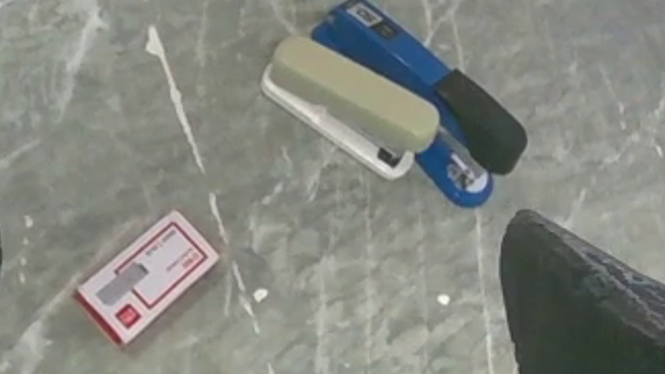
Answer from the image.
The maximum extent of the small red-and-white box is roughly 6.9 cm.
The real-world width of the small red-and-white box is close to 3.5 cm.
The range from the camera to the small red-and-white box is 44.8 cm.
